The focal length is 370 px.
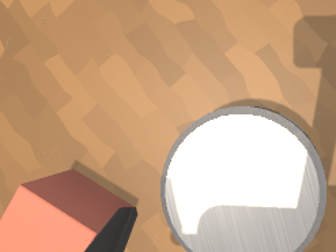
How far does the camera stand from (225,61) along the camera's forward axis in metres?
0.217

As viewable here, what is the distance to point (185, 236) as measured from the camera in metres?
0.194

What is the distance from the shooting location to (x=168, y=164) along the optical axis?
0.197 m

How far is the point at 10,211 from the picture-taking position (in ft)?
0.695

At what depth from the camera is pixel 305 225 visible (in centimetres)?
17.4

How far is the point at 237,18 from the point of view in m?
0.213

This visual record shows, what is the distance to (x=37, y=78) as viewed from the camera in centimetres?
25.8

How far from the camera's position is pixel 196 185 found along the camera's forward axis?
19.1 centimetres

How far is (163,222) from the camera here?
9.26 inches

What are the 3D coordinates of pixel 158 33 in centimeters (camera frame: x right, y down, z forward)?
(-0.4, -5.6, 23.0)
